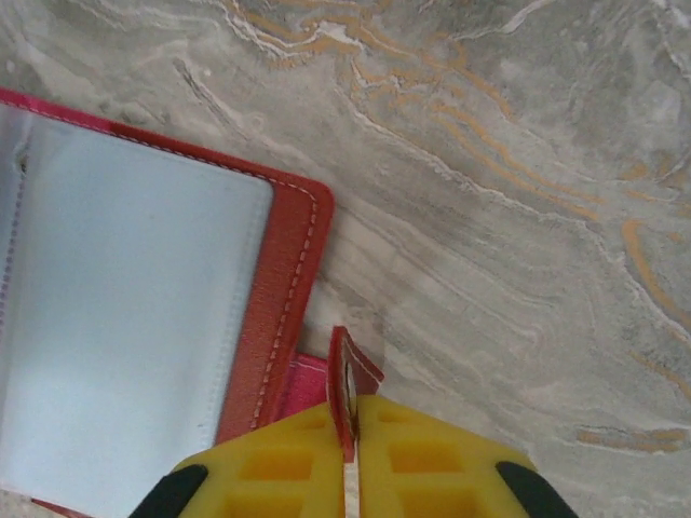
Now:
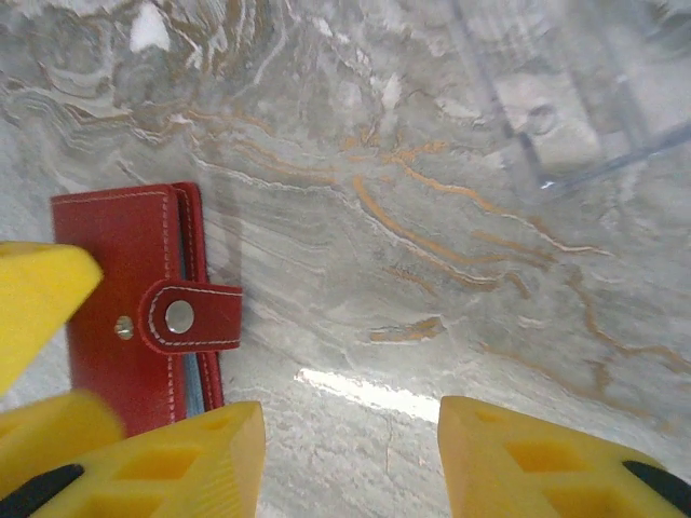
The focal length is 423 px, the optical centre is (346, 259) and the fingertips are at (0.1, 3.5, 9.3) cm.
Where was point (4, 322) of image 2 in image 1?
out of view
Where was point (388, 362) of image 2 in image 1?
[593, 471]
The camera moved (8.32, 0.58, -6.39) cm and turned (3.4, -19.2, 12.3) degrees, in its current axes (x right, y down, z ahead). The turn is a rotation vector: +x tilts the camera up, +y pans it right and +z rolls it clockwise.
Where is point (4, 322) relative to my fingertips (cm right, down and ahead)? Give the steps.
In image 1: out of view, so can't triangulate
Depth by eye ≈ 14.6 cm
Right of the camera ≈ -12.0 cm
Down from the camera ≈ 2.2 cm
Offset = (right, down, depth) − fingertips = (-12.0, 2.2, 14.6) − (0.1, 3.5, 9.3) = (-12.1, -1.3, 5.3) cm
Between the fingers? no
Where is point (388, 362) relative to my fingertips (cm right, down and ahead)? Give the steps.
In image 1: (593, 471)
Lens distortion: small
Without the rotation = (593, 471) rotated by (-3.4, 19.2, -12.3) degrees = (925, 488)
Shift in x = 925 − 388 = 537 px
Pixels from centre = 925 − 346 = 579 px
Depth = (focal length × move right − pixels from centre × move ahead) ÷ shift = (423 × 8.32 − 579 × (-6.39)) ÷ 537 = (3519.36 − (-3699.81)) ÷ 537 = 7219.17 ÷ 537 = 13.4 cm
Right of the camera = (x − centre x) × depth ÷ focal length = (388 − 346) × 13.4 ÷ 423 = 1.3 cm
Down from the camera = (y − centre y) × depth ÷ focal length = (362 − 259) × 13.4 ÷ 423 = 3.3 cm
Offset = (right, down, depth) − fingertips = (1.3, 3.3, 13.4) − (0.1, 3.5, 9.3) = (1.2, -0.2, 4.1) cm
Between the fingers? no
